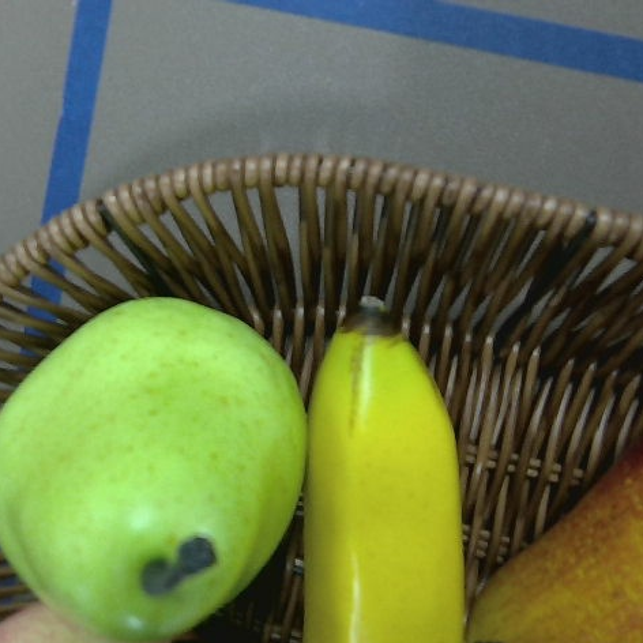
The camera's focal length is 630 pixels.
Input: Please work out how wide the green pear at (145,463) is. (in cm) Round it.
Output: About 7 centimeters
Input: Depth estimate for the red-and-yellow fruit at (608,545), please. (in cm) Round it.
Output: About 13 centimeters
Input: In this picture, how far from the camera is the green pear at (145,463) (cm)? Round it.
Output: About 12 centimeters
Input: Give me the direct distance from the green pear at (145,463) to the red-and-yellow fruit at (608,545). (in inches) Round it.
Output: About 4 inches
